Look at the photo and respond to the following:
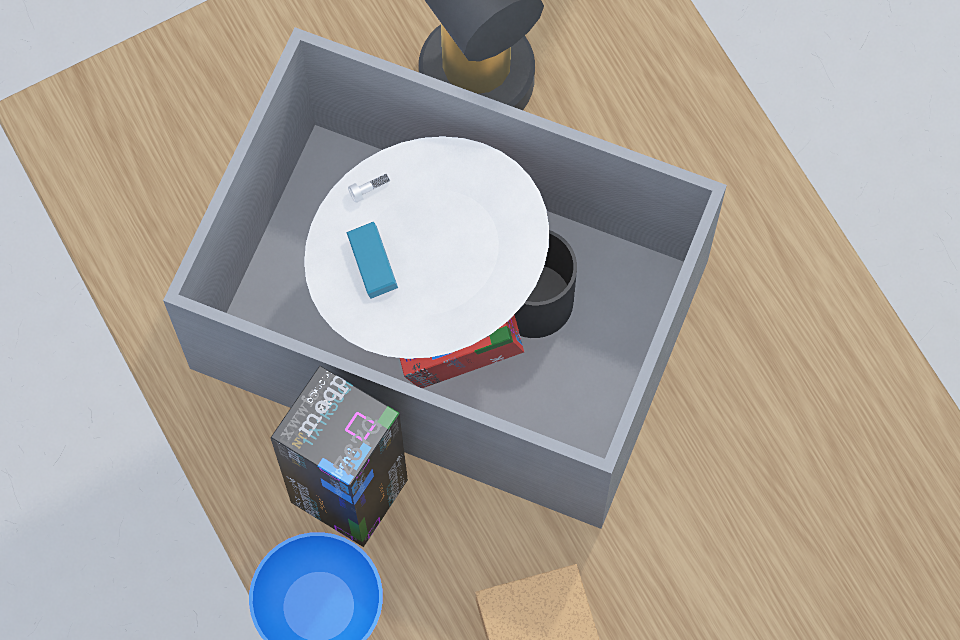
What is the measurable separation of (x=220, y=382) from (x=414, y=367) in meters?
0.201

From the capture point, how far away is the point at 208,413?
76.04 inches

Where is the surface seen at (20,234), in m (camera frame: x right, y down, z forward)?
(-0.593, -0.110, 2.908)

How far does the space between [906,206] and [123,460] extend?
1.052 meters

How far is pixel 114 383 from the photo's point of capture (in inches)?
111.78

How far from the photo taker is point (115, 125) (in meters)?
2.024

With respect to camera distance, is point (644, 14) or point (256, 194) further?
point (644, 14)

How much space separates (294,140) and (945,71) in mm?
1289

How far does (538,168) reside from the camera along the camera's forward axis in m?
1.912

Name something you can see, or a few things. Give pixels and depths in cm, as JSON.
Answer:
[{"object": "bolt", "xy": [366, 187], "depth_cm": 186.5}, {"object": "plate", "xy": [435, 247], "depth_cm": 184.6}]

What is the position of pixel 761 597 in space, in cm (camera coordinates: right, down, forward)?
(23.4, 23.1, 187.5)

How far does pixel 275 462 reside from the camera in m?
1.916

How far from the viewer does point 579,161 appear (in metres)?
1.865

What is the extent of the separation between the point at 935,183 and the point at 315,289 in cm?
131.7

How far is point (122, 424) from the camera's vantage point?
2821 millimetres

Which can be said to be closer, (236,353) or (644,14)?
(236,353)

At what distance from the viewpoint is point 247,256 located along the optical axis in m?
1.958

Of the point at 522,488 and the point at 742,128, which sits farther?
the point at 742,128
